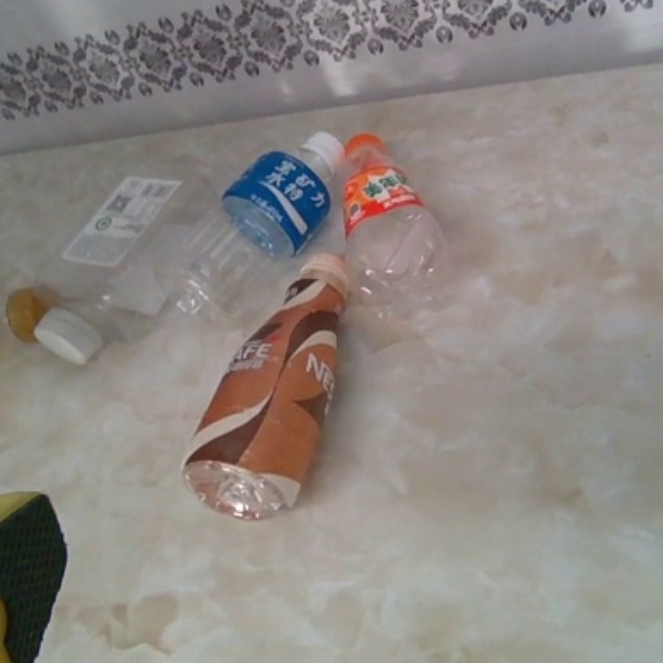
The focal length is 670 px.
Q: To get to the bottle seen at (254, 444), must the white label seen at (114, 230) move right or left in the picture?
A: right
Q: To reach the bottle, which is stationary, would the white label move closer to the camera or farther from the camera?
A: closer
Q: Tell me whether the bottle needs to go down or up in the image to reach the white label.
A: up
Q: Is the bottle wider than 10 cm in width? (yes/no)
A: no
